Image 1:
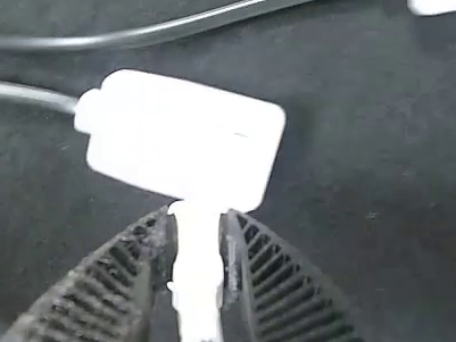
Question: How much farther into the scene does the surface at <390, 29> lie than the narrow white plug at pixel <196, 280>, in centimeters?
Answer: 2.8cm

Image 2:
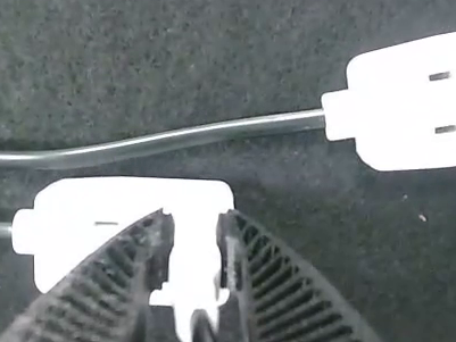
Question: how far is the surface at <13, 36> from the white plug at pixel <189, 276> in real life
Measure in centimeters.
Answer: 8.4cm

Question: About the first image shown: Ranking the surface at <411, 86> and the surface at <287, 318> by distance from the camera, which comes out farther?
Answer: the surface at <411, 86>

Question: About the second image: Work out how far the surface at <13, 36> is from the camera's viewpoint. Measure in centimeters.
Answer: 14.6cm

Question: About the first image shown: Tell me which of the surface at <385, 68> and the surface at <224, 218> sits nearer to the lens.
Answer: the surface at <224, 218>

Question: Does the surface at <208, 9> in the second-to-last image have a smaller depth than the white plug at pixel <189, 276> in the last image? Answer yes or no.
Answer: no

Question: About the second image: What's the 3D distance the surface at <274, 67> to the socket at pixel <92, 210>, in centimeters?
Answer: 6.5cm

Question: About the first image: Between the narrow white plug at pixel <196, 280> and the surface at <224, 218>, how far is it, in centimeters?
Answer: 1.7cm

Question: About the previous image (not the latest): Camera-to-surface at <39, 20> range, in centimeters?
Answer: 16.4cm

